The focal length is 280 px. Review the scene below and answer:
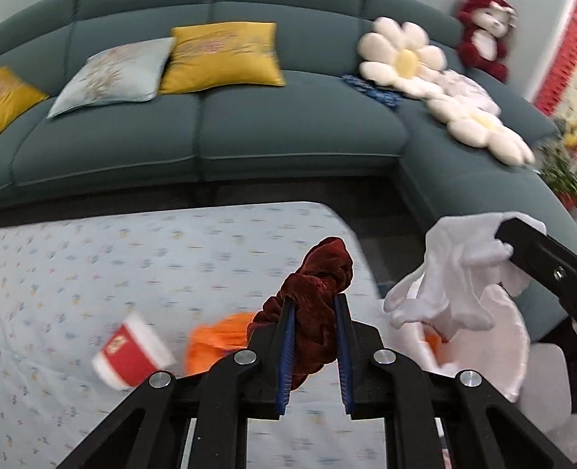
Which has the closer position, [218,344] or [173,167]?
[218,344]

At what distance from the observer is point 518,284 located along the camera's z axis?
9.2 centimetres

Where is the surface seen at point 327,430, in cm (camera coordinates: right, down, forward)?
(3.9, 22.6, 26.8)

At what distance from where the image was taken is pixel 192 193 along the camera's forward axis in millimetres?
939

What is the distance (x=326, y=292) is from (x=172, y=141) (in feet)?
2.491

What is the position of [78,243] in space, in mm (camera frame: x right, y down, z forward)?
(-355, 16, 379)

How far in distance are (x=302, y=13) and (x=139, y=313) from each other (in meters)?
1.321

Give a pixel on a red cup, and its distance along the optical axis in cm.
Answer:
(130,351), 26.9 cm

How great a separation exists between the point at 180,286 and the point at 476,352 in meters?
0.541

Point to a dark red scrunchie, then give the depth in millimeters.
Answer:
[316,294], 117 millimeters

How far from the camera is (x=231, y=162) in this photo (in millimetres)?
802

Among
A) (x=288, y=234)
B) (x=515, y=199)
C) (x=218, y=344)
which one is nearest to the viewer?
(x=218, y=344)

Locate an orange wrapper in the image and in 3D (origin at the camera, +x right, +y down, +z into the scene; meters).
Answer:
(217, 340), at (-0.084, 0.121, 0.304)

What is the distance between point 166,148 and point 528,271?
826mm

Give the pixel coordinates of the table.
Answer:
(61, 271)

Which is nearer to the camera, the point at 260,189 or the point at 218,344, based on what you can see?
the point at 218,344

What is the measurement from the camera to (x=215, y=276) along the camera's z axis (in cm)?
38.5

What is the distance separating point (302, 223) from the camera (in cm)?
46.9

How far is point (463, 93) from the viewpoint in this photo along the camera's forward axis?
3.613 ft

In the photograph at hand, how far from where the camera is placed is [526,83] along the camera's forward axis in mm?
1059

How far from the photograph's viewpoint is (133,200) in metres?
0.843
